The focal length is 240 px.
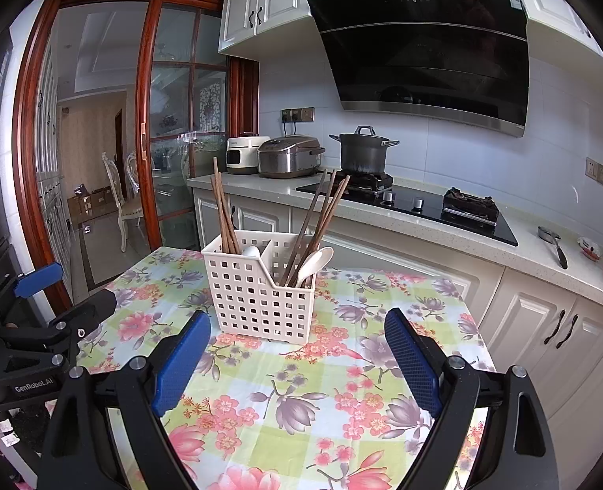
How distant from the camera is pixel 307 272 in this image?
330 millimetres

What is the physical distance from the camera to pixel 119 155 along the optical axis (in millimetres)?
4032

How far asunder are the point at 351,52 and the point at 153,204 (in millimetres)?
1342

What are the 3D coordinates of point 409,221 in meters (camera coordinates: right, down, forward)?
(0.294, -0.063, 0.613)

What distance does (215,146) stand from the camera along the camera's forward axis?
5.097 feet

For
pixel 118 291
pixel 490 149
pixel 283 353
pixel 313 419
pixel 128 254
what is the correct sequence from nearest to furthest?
pixel 313 419, pixel 283 353, pixel 118 291, pixel 490 149, pixel 128 254

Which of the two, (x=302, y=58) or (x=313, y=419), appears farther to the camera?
(x=302, y=58)

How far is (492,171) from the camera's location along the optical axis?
0.825 meters

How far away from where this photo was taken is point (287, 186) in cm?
100.6

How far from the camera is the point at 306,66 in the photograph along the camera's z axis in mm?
1209

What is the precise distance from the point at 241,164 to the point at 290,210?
59.2 centimetres

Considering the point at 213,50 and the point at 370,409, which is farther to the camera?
the point at 213,50

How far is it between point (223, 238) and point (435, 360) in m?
0.329

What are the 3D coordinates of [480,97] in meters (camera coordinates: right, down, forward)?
(0.729, -0.602, 0.643)

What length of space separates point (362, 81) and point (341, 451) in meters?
1.251

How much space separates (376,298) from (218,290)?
303mm

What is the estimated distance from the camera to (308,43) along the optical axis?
3.429ft

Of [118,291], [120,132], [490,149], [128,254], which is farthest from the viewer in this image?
[120,132]

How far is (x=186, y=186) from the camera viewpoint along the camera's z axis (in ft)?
4.825

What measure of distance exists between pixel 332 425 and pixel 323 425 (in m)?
0.011

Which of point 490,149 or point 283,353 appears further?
point 490,149

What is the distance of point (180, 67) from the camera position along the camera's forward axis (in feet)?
3.597

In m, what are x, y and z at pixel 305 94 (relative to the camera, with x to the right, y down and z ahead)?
(0.025, -0.931, 1.300)
